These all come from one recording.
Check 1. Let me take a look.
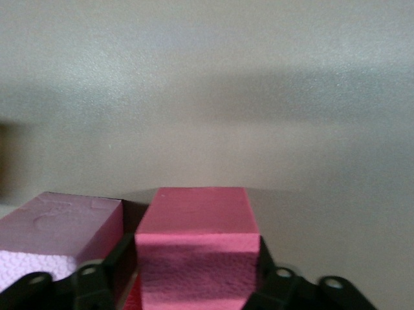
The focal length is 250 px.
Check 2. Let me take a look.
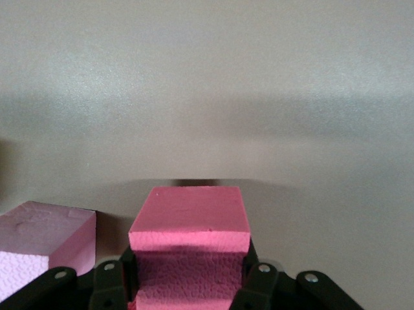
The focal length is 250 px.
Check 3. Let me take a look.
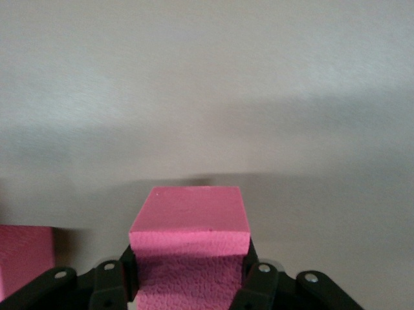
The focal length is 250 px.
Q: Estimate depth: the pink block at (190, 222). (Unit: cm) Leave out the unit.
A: 12.9
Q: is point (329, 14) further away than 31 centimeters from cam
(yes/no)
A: no
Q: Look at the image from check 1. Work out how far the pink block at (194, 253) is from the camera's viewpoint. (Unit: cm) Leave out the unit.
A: 12.0
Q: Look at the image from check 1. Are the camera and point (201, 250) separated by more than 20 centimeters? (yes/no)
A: no
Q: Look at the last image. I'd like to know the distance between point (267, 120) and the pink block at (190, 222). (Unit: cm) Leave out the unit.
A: 12.2
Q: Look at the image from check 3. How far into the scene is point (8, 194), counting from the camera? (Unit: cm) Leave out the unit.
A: 22.6
